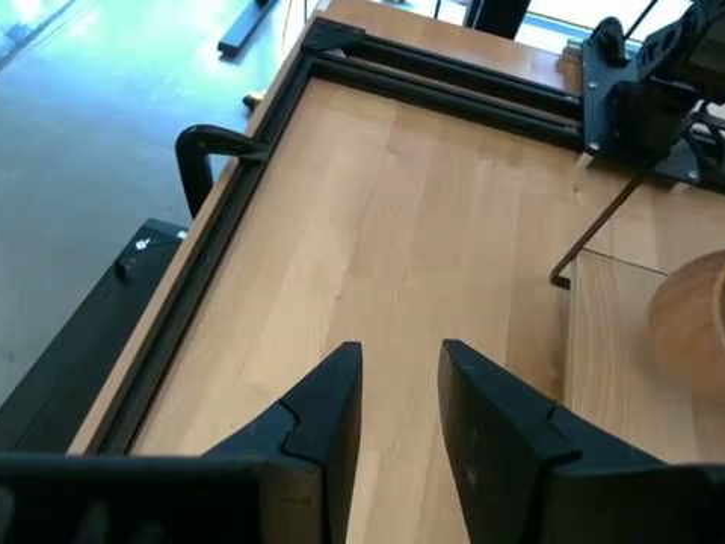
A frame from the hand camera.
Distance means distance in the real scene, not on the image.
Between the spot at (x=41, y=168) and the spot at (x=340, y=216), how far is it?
about 56.4 inches
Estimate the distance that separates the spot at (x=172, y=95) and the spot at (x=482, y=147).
about 60.6 inches
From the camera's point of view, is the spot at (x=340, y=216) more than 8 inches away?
yes
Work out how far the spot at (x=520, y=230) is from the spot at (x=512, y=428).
about 16.5 inches
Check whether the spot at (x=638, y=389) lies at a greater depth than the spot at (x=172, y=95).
no
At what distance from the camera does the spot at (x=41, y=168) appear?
about 58.0 inches
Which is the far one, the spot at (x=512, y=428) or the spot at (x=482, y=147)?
the spot at (x=482, y=147)
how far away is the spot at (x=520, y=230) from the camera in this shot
about 18.3 inches
